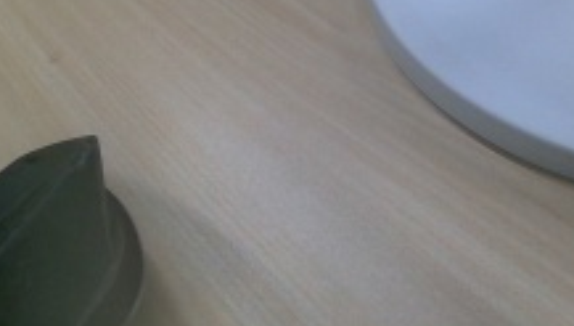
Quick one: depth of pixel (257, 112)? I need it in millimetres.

Roughly 192 millimetres from the viewpoint.

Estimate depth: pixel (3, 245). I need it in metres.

Around 0.066 metres.

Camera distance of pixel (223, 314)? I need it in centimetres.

The depth is 15.9 centimetres.

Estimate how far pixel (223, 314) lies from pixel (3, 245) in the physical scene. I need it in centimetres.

Estimated: 9.9 centimetres.

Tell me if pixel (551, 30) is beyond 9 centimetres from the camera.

Yep.

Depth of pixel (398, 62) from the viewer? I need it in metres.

It's about 0.189 metres away.

